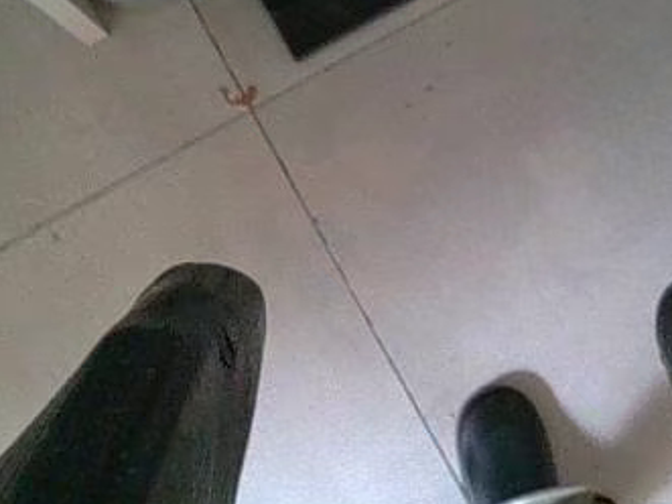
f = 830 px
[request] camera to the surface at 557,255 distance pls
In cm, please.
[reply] About 64.7 cm
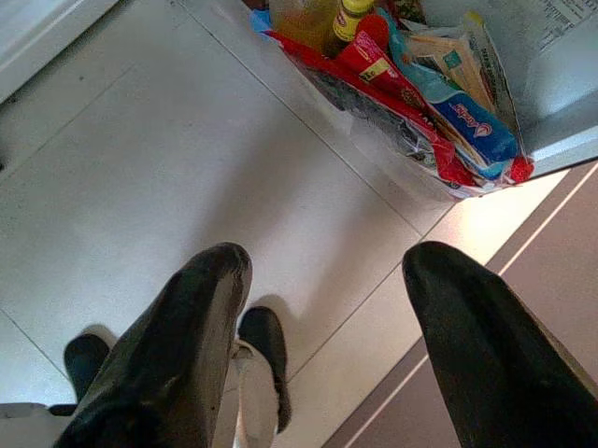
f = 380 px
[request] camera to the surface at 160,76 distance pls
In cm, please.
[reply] About 67.3 cm
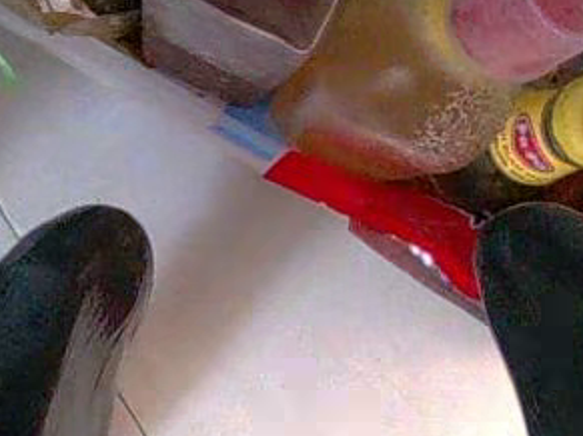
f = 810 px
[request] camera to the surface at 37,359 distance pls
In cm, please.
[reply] About 6.7 cm
